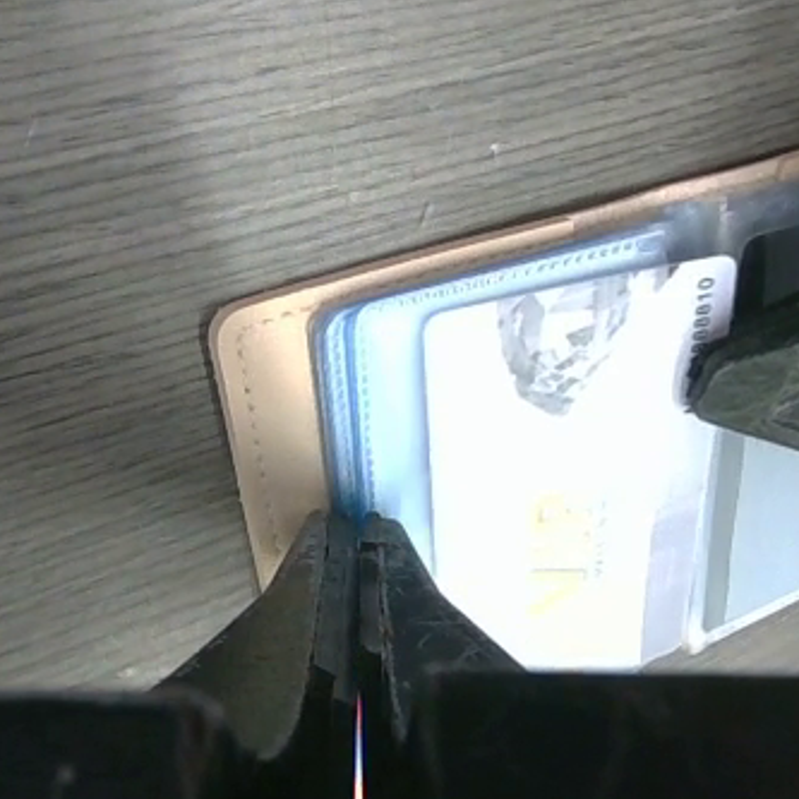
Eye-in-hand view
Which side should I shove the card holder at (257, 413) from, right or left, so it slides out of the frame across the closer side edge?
right

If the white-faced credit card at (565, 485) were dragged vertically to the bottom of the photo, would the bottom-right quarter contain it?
yes

